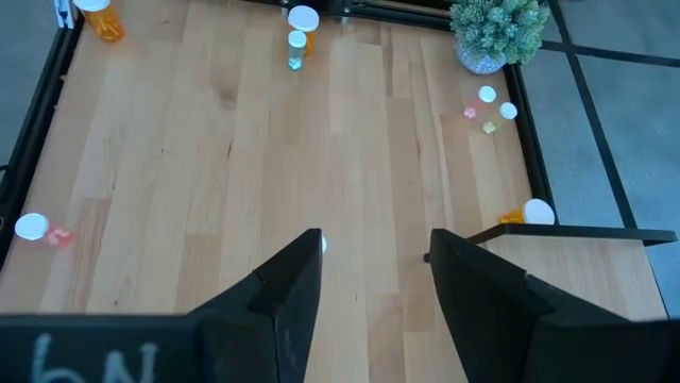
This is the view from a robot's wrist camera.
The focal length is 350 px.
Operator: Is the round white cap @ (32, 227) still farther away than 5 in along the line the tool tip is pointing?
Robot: Yes.
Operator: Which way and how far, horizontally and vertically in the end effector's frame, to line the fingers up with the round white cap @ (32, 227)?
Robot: 13.0 in left; 4.1 in down.
